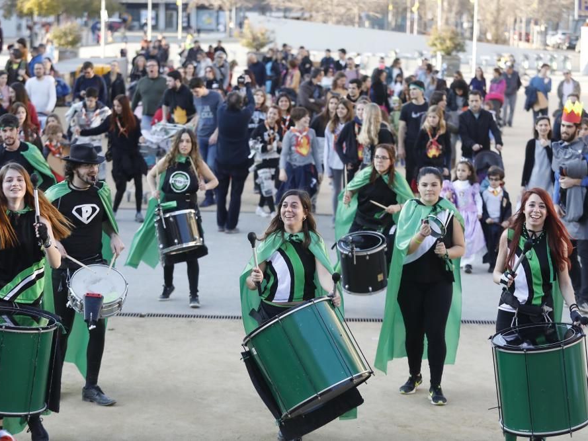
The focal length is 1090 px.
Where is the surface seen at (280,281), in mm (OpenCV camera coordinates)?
(-79, 366, 6519)

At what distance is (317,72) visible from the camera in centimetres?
2357

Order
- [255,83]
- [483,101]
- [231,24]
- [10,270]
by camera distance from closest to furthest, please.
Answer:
[10,270] → [483,101] → [255,83] → [231,24]

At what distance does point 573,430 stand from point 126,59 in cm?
3121

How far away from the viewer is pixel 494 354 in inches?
227

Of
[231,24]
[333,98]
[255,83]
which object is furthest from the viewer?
[231,24]

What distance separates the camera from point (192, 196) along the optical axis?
9774 mm

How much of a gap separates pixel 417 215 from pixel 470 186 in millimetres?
4196

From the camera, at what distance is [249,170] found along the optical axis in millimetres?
13222

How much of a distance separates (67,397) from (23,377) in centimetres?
148

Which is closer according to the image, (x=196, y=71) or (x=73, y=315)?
(x=73, y=315)

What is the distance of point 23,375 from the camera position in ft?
18.5

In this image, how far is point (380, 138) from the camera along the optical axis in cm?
1180

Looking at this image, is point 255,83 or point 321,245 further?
point 255,83

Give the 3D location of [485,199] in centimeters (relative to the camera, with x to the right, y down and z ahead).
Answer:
(196, -22, 1119)

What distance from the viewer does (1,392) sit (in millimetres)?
5600

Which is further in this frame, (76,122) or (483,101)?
(483,101)

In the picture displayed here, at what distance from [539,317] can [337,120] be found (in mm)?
6718

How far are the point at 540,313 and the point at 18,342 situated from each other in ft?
9.57

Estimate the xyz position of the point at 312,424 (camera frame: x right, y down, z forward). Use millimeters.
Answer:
(100, 1109, 5939)

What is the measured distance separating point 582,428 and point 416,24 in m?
64.4

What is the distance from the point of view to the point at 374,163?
29.7 feet

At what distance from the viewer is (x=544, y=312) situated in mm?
6302
